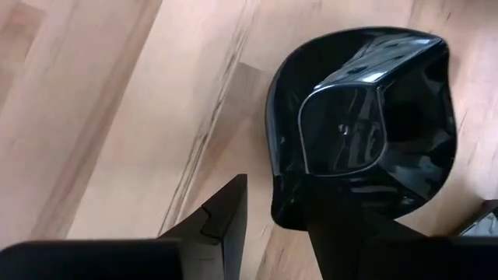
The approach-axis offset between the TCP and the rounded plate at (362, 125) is 0.3 in.
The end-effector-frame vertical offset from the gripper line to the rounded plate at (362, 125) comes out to 0.9 in up.
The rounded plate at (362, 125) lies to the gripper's right.
